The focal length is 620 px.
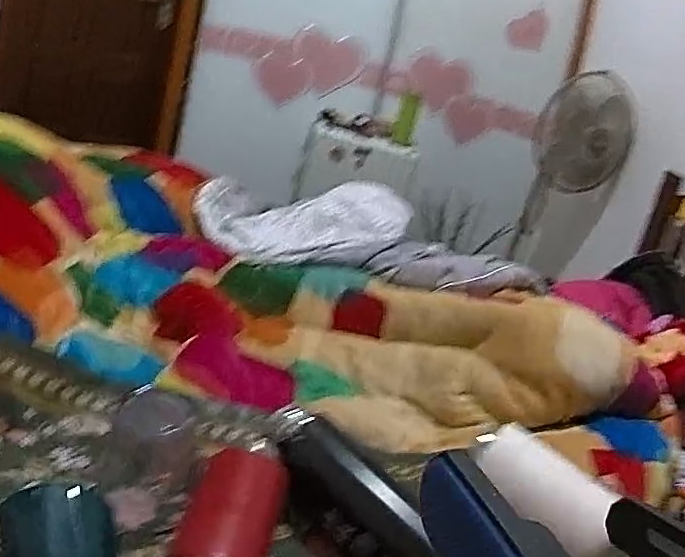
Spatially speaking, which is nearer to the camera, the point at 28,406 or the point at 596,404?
the point at 28,406

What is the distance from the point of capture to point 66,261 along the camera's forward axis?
0.786m

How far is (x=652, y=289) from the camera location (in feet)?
4.905

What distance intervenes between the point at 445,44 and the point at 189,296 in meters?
1.790

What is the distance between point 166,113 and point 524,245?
1435 mm

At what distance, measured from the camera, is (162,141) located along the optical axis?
7.040 ft

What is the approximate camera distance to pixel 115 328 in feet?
2.587

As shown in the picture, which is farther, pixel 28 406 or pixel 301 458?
pixel 28 406

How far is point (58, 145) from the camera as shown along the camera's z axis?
1005 millimetres

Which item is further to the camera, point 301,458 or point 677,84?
point 677,84

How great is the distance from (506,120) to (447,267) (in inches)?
61.91

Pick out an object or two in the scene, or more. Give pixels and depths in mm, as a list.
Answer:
- red flask (223, 532): 336 mm

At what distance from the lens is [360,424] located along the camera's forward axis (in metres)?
0.708

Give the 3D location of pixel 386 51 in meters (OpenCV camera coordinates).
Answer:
(0.198, -0.836, 2.203)

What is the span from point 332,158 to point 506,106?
0.852 meters

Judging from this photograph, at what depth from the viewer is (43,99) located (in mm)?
2569

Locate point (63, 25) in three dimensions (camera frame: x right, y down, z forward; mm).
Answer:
(-1222, -1190, 2454)

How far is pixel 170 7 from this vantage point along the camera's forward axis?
2.519 m
